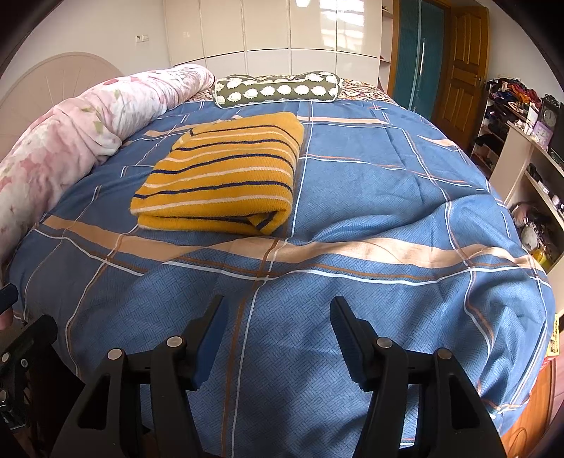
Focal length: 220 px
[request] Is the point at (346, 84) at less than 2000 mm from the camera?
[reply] Yes.
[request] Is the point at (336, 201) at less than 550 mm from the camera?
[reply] Yes.
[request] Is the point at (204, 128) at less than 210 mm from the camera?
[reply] No.
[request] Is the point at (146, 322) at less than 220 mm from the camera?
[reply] Yes.
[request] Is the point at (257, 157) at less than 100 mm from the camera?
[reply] No.
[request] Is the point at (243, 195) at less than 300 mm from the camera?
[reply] Yes.
